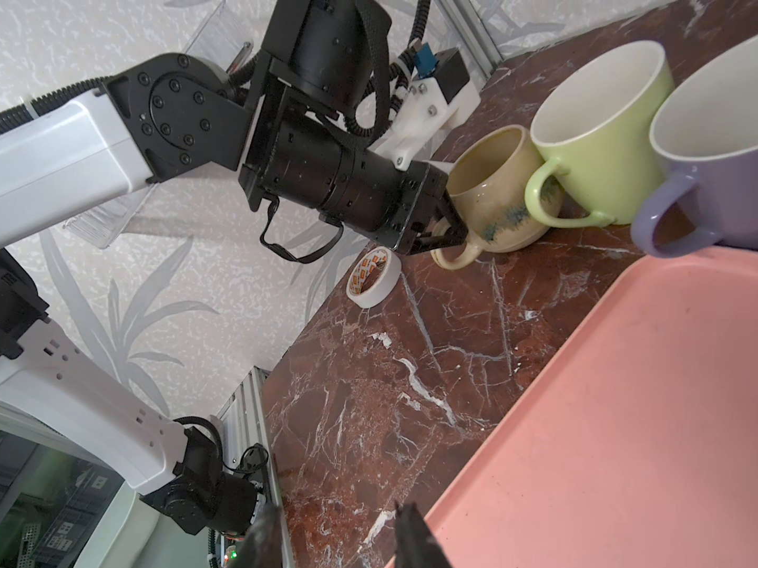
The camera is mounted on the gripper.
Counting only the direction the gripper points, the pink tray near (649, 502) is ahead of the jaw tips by 7.2cm.
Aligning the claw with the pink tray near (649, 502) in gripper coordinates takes 18.2cm right and 9.1cm down.
